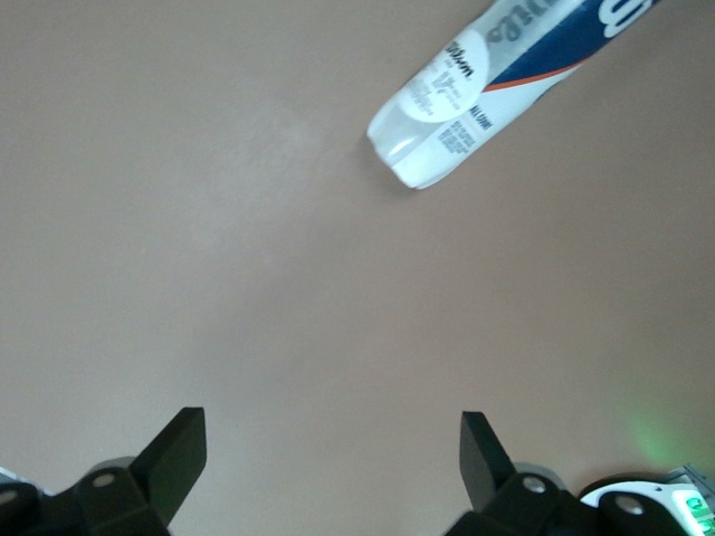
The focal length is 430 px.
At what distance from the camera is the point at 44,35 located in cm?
36.9

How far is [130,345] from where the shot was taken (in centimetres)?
53.6

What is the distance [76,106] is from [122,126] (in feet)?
0.142

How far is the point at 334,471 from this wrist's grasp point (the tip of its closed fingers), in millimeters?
508

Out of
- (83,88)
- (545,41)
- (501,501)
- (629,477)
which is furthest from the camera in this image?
(629,477)

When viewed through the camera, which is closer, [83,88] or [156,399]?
[83,88]

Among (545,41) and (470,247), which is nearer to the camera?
(545,41)

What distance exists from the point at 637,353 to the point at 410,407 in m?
0.264

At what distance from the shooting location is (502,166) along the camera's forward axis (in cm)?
38.8

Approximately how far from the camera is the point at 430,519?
2.152 ft

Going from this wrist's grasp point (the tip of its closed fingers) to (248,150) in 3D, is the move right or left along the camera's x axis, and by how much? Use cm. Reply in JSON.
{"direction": "left", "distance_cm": 9.4}

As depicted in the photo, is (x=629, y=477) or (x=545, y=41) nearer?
(x=545, y=41)

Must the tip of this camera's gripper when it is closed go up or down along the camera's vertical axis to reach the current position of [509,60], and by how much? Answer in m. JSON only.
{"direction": "up", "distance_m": 0.201}

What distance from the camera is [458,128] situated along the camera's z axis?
306mm

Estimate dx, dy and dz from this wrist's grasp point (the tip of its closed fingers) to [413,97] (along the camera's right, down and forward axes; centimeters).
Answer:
(4.8, -18.8, 14.6)

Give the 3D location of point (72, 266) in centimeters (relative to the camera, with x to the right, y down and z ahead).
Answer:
(-32.6, -0.7, 48.5)

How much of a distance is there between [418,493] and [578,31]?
0.594 metres

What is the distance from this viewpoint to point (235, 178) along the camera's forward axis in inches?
16.39

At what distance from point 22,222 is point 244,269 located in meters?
0.245

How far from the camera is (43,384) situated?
58.7 centimetres

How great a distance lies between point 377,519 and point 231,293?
44.1 centimetres

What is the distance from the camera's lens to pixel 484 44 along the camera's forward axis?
286 millimetres

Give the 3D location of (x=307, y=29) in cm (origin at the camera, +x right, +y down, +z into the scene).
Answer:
(-4.3, -19.7, 34.9)

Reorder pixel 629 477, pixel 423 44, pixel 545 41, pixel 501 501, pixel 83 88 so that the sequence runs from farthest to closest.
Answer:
pixel 629 477 > pixel 83 88 > pixel 423 44 > pixel 545 41 > pixel 501 501

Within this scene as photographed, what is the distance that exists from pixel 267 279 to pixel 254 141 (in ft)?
0.485

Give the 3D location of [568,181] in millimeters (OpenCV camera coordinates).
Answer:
(187, -82, 389)

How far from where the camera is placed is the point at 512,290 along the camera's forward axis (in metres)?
0.448
